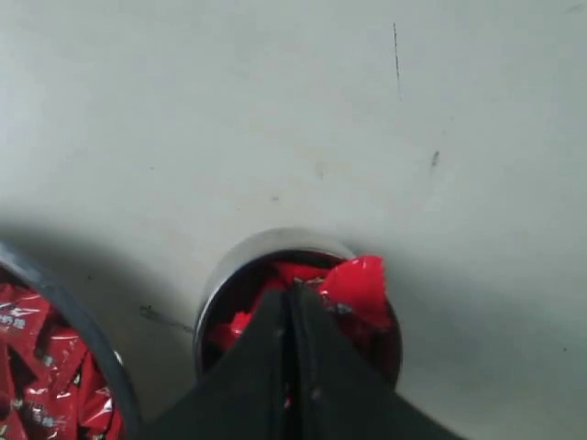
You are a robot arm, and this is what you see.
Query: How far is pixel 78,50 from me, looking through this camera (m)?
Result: Roughly 0.215 meters
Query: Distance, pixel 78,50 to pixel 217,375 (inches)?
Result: Roughly 7.6 inches
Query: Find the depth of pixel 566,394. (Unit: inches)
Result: Roughly 9.1 inches
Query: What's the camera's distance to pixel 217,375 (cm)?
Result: Roughly 7.6 centimeters
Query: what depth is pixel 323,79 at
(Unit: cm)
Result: Roughly 22.3 centimeters
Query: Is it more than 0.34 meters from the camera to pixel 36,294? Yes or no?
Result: No
